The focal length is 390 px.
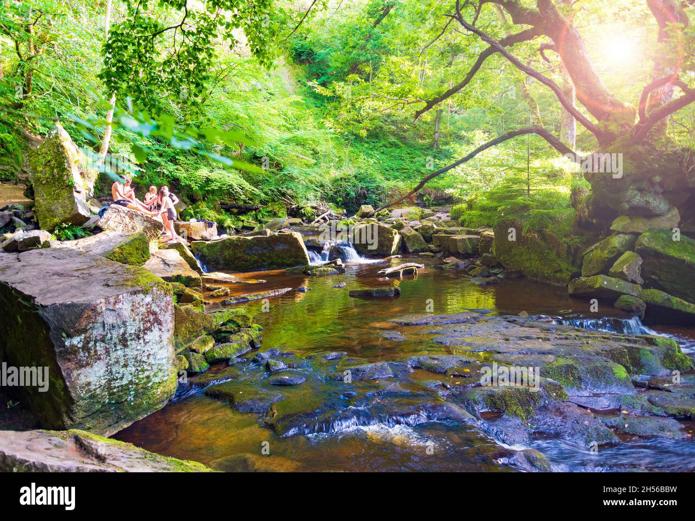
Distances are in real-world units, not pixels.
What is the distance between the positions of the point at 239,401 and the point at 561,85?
61.5ft

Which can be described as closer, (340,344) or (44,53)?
(340,344)

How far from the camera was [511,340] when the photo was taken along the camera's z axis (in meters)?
6.45

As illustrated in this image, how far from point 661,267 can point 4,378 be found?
36.5 feet

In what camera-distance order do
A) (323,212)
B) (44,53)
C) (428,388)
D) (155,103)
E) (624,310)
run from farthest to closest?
(323,212), (44,53), (624,310), (428,388), (155,103)

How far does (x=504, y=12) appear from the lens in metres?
16.0

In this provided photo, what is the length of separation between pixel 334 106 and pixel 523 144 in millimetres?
7341

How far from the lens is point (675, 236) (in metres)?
8.37

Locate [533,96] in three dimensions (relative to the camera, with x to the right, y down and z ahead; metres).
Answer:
(13.37, -11.82, 28.10)

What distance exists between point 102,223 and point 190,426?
9.77m

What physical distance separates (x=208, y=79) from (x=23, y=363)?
144 inches

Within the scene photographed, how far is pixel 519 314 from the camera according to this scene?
8.30 metres

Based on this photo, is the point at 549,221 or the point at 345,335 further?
the point at 549,221

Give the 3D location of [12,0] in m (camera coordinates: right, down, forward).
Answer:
(-10.19, -7.91, 11.94)

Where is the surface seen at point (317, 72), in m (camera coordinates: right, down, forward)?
(-2.47, -15.63, 32.54)

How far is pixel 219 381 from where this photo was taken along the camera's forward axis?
5.16 metres

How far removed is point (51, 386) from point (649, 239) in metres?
10.5

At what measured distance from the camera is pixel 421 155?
32115 millimetres

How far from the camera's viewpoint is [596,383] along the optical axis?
4893 millimetres

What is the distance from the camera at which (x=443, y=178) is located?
20.5 m

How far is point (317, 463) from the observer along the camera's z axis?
11.4ft

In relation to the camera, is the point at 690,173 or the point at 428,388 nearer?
the point at 428,388

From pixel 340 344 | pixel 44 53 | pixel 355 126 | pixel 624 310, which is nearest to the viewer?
pixel 340 344
